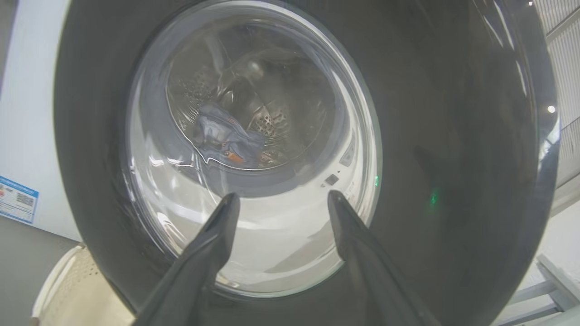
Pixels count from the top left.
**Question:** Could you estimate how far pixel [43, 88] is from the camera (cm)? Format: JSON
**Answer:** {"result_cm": 27.2}

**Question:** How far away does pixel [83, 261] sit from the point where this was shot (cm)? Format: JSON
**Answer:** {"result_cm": 36.0}

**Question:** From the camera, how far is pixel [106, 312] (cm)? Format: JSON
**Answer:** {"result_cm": 41.6}

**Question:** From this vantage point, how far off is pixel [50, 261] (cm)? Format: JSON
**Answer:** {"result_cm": 40.3}

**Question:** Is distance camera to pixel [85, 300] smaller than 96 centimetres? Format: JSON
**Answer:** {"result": true}

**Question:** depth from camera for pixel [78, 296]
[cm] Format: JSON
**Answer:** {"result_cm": 39.4}

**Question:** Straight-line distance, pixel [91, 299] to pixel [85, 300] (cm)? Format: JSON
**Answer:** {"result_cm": 1.0}

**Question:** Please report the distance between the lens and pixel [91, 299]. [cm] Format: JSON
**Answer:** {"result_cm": 41.2}

